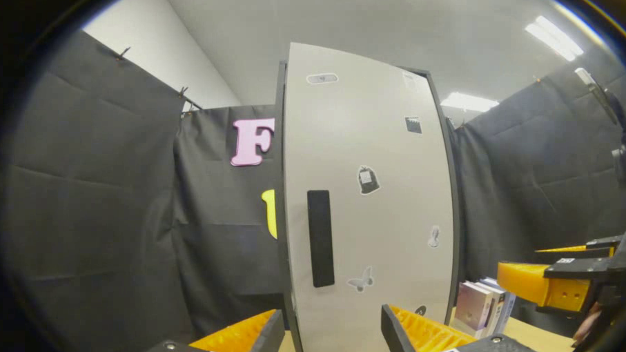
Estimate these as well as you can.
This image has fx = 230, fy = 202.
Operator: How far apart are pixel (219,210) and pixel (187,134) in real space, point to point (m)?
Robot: Roughly 0.596 metres.
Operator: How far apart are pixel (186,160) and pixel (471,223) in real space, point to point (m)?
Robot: Roughly 1.716 metres.
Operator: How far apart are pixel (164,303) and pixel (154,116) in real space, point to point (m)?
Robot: Roughly 1.097 metres.
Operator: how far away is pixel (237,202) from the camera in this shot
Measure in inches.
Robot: Roughly 43.6 inches.
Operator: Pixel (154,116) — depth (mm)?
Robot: Roughly 952 millimetres.
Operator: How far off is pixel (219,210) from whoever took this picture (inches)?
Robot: Roughly 42.2 inches.
